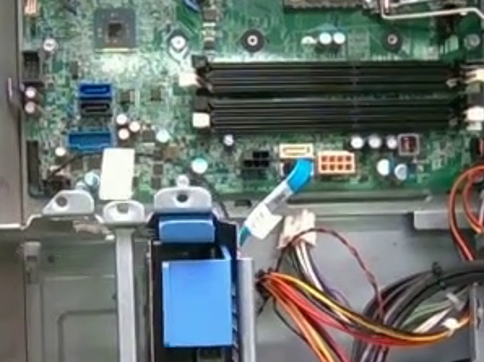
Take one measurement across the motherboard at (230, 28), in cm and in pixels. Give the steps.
Physical size ≈ 24.3 cm
Edge pixels: (23, 28), (481, 28)
Size in the image = 481 - 23 = 458 px
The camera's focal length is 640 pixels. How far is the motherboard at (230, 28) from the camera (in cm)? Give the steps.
Distance from the camera = focal length * physical size / size in the image = 640 * 24.3 / 458 = 34.0 cm
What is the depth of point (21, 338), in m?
0.33
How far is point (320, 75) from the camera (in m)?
0.33
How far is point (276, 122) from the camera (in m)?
0.33
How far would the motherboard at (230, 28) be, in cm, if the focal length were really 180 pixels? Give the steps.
Distance from the camera = focal length * physical size / size in the image = 180 * 24.3 / 458 = 9.6 cm
